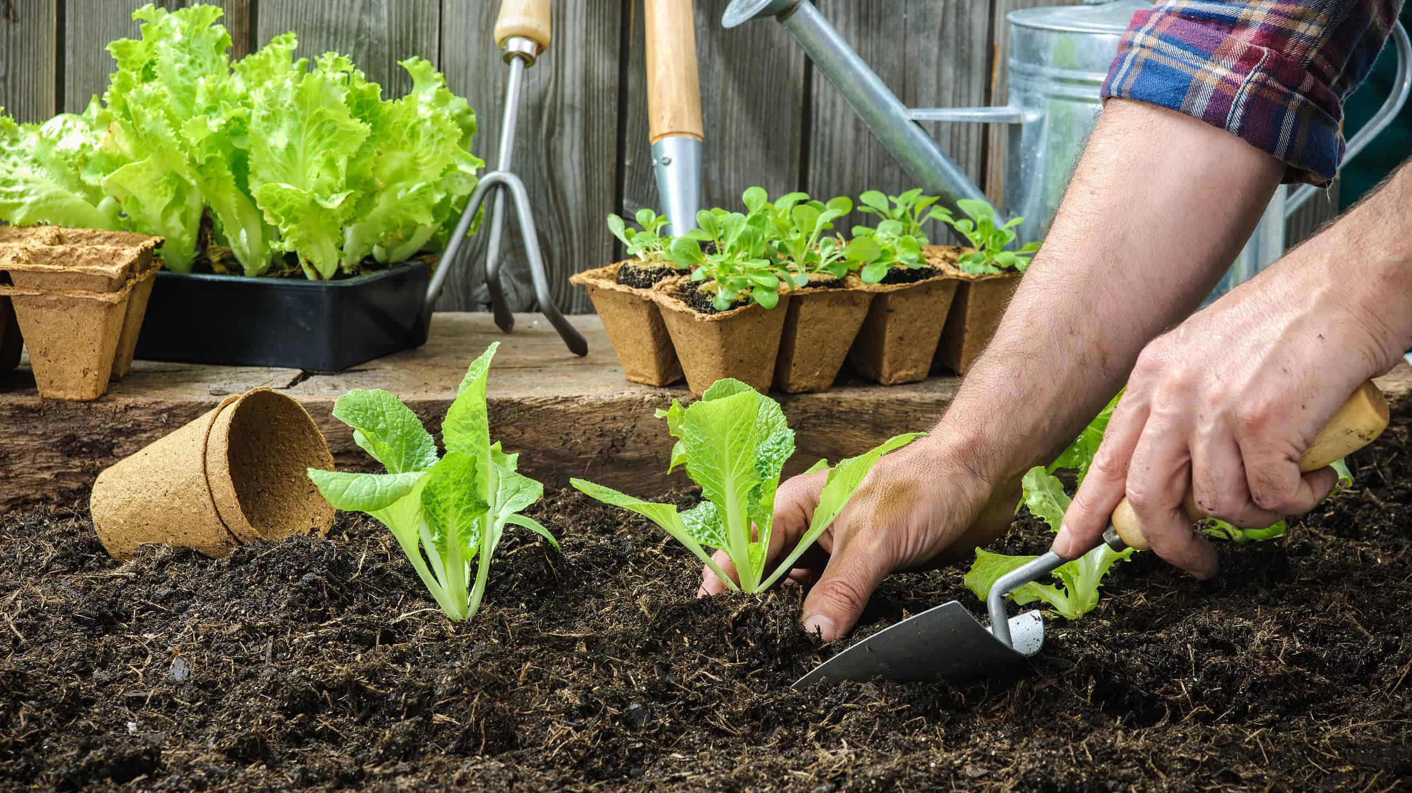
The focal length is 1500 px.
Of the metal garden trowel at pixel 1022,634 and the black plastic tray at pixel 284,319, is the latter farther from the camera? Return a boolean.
True
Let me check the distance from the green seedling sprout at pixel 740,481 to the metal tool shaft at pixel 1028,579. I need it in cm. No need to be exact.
Roughly 13 cm.
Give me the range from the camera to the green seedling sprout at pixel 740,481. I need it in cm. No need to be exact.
Roughly 64 cm.
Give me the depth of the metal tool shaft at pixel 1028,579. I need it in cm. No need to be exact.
Roughly 61 cm.
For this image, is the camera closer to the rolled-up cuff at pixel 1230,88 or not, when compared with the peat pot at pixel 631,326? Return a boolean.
True
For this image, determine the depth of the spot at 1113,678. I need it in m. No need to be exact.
Roughly 0.61 m.
